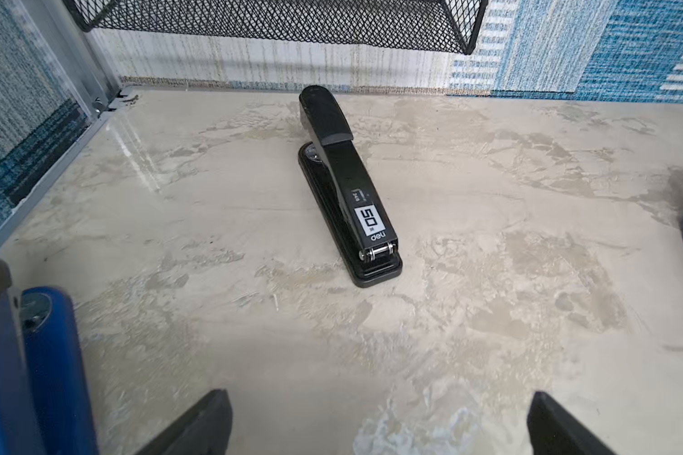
> By how much, and which way, is the blue stapler located at (31, 372) off to the side of the gripper in cm?
left: 16.8cm
> Distance of the blue stapler located at (31, 372) from the lens in cm?
14.6cm
